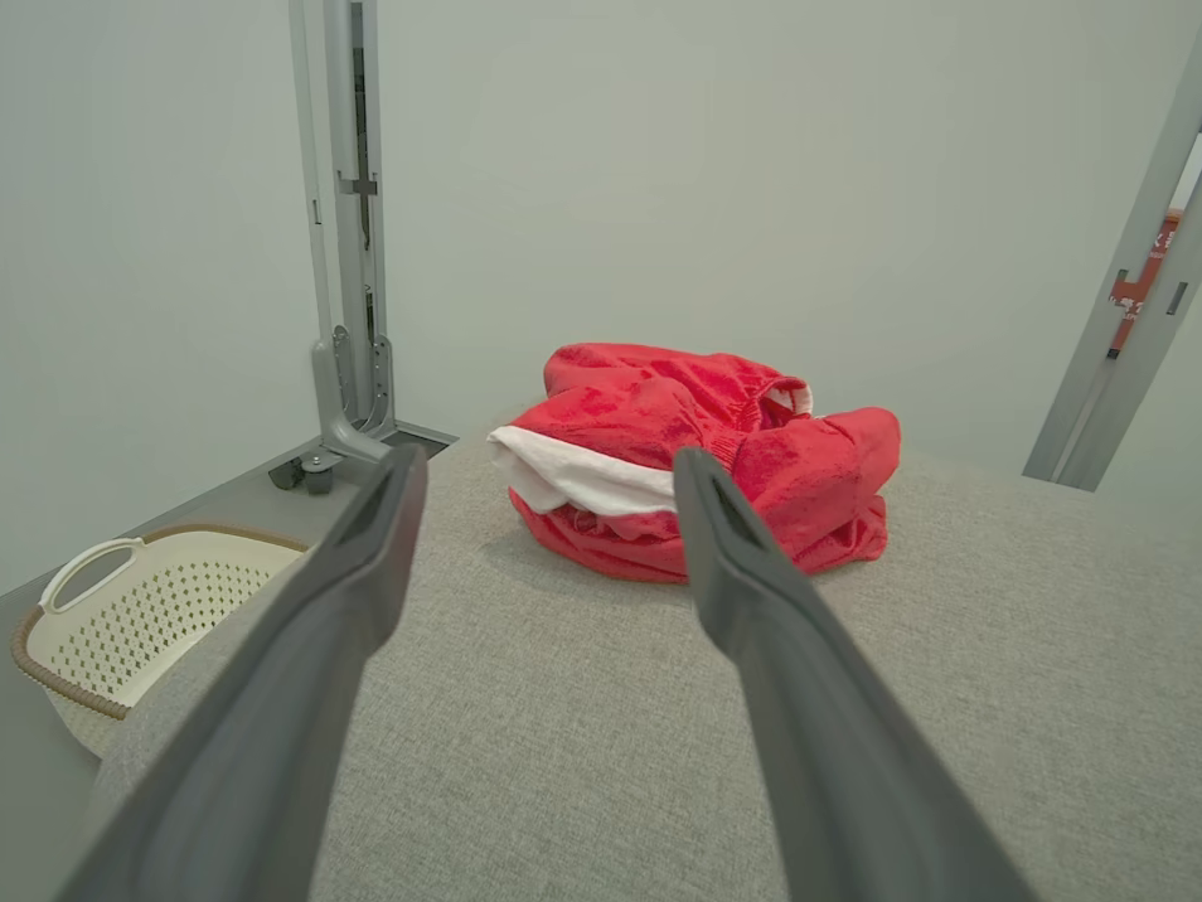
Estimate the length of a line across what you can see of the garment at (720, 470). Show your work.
Real span: about 20.4 cm
Edge pixels: (492, 448), (879, 486)
Span in pixels = sqrt((879 - 492)^2 + (486 - 448)^2) = 389 px
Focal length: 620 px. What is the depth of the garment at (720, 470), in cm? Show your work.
Distance = focal length * real span / span in pixels = 620 * 20.4 / 389 = 32.5 cm
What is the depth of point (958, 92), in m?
0.639
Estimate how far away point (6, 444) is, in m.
0.648
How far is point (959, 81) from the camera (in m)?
0.635
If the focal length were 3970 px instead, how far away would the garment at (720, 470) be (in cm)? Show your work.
Distance = focal length * real span / span in pixels = 3970 * 20.4 / 389 = 208.2 cm
